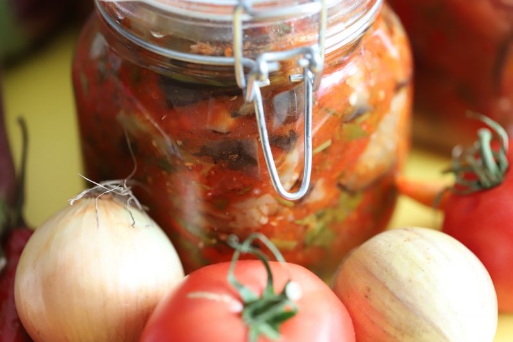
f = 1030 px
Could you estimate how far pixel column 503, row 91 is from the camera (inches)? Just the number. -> 21
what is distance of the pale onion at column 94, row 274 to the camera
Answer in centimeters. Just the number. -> 40
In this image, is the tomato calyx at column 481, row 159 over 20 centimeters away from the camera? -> Yes.
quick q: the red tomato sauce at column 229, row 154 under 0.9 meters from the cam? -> Yes.
